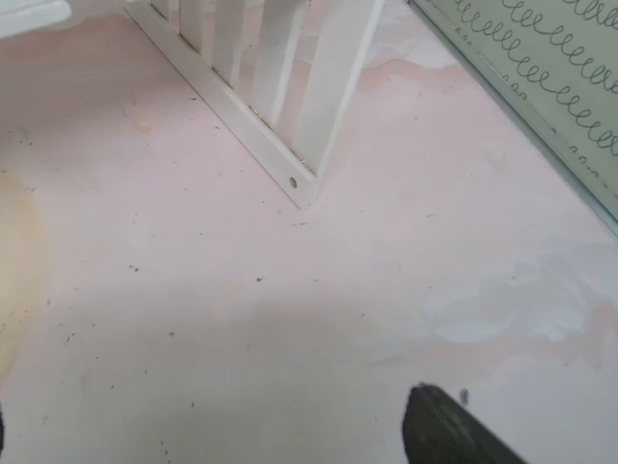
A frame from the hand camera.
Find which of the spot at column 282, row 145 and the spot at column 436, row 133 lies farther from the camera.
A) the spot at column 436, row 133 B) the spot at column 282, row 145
A)
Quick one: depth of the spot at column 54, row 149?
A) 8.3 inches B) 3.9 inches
A)
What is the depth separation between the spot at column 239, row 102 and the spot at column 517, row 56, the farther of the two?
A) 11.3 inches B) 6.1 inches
B)
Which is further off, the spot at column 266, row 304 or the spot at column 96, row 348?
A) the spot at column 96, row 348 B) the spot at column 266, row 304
B)
